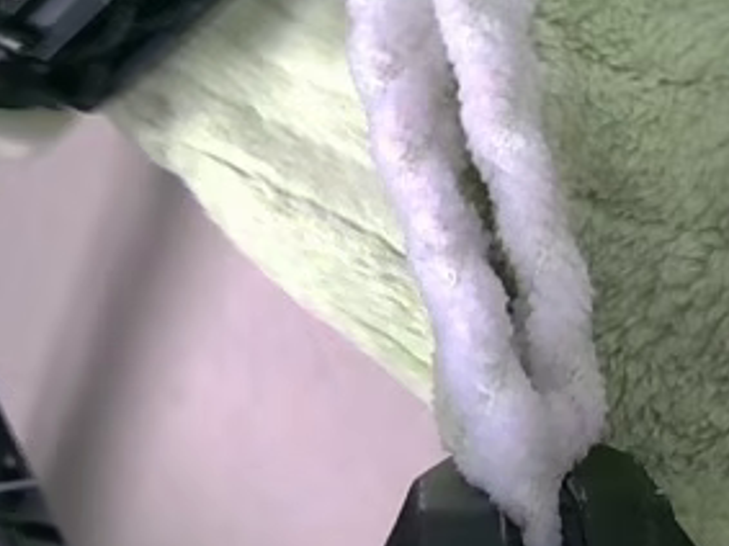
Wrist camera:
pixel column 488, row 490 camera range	7.6 cm
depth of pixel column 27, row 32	20.6 cm
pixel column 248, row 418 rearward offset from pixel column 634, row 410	13.5 cm
